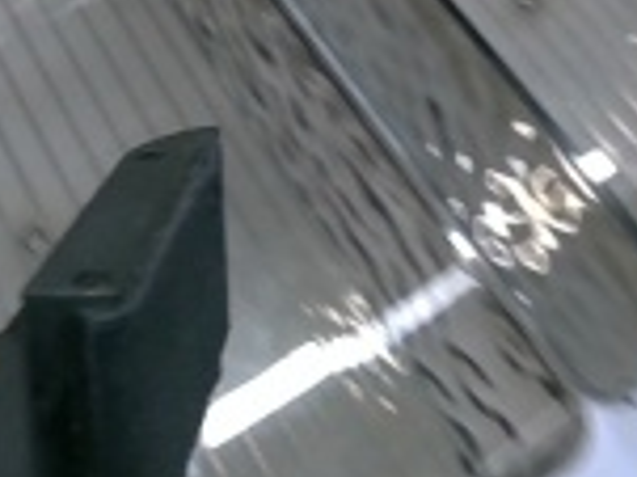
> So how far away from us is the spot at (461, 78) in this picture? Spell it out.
two hundred thirty-nine millimetres
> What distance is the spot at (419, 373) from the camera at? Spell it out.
two hundred sixty-one millimetres
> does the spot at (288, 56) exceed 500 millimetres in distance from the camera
no
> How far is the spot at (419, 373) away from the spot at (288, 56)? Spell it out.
ninety-six millimetres
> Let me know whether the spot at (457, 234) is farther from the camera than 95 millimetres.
yes
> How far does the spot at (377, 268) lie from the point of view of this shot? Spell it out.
two hundred fifty-two millimetres
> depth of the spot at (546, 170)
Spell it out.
two hundred twenty-three millimetres
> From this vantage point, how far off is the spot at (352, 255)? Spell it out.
two hundred sixty-six millimetres
